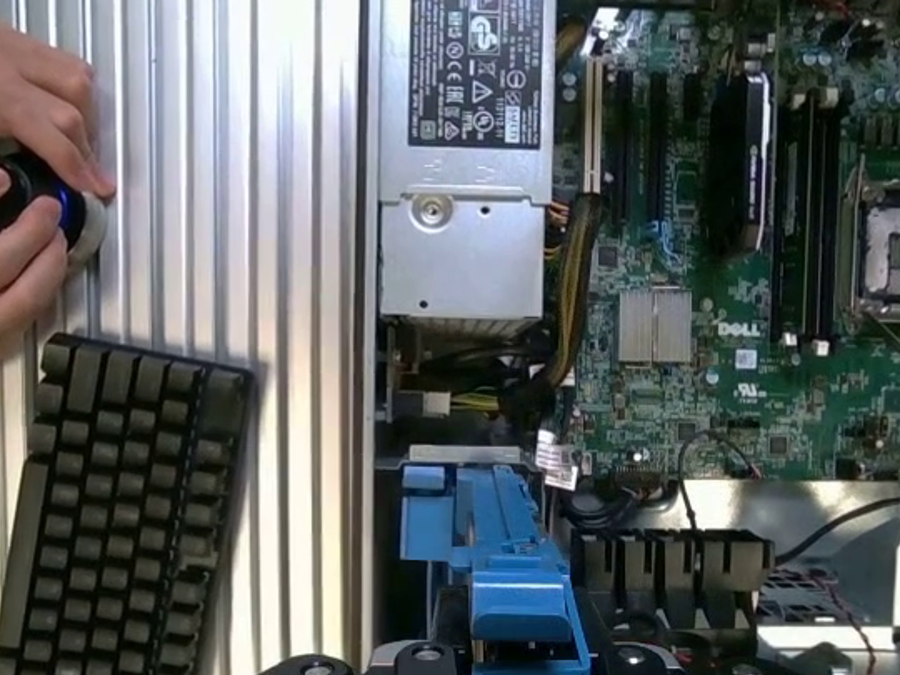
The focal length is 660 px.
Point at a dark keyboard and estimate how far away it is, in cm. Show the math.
Pixel: (137, 432)
Edges: (8, 565), (207, 599)
Size in pixels = sqrt((207 - 8)^2 + (599 - 565)^2) = 202 px
Physical size: about 12.0 cm
Distance from the camera = focal length * physical size / size in pixels = 660 * 12.0 / 202 = 39.2 cm
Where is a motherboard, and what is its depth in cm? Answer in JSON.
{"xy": [792, 300], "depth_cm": 38.7}
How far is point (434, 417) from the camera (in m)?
0.333
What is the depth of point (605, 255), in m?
0.400
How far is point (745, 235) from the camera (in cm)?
33.7
